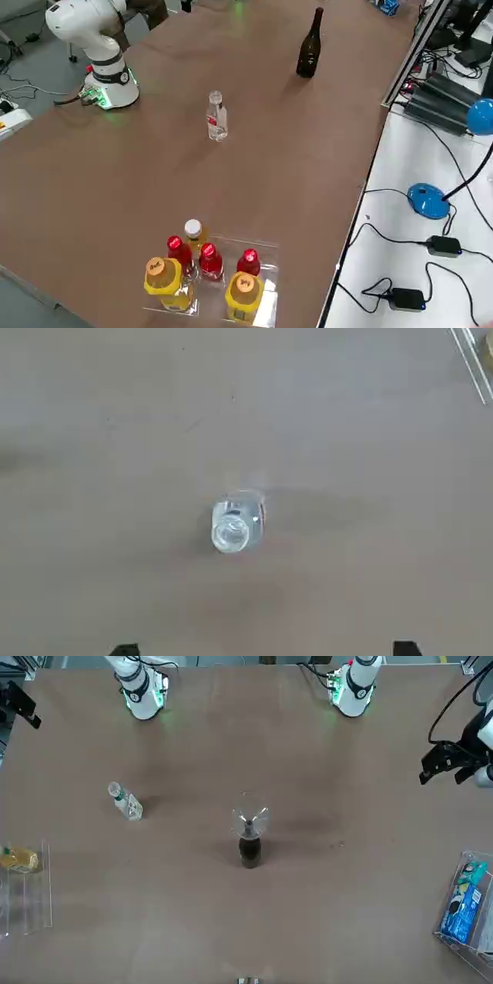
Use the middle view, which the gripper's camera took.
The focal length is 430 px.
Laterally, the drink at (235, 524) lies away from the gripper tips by 6.0 cm left.
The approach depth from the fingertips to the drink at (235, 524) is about 34.2 cm.
